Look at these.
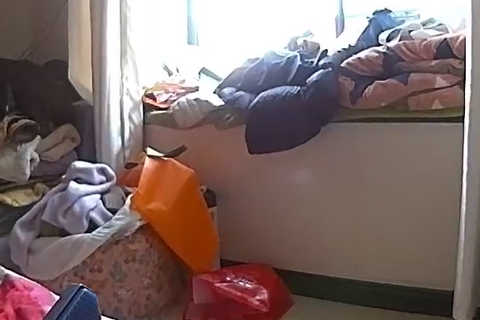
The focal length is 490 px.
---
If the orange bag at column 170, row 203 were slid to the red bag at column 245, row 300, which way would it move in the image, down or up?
down
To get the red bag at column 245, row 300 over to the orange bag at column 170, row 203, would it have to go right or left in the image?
left
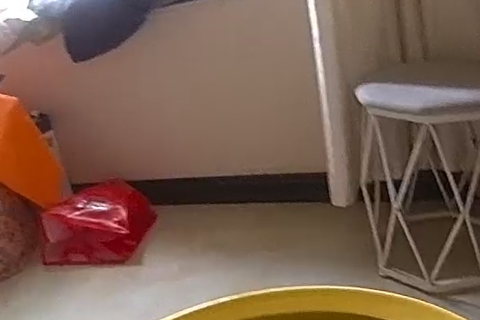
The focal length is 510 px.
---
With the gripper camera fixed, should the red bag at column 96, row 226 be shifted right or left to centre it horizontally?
right
